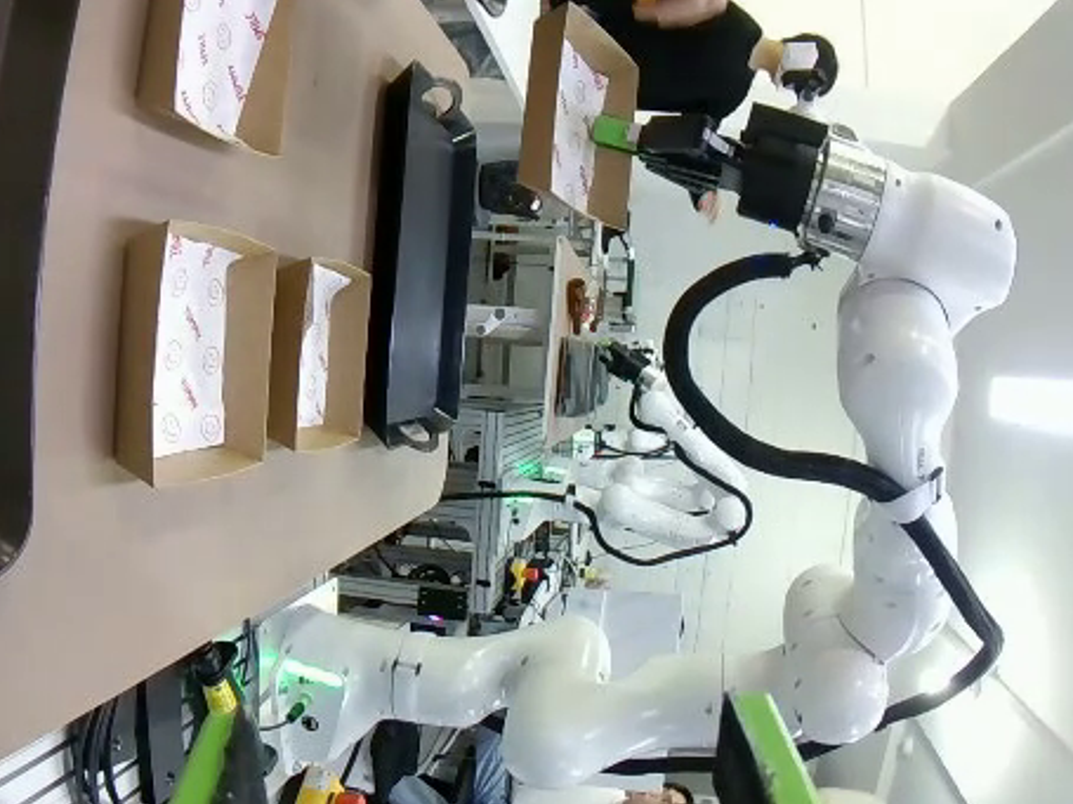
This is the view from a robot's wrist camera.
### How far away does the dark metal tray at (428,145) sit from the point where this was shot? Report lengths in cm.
93 centimeters.

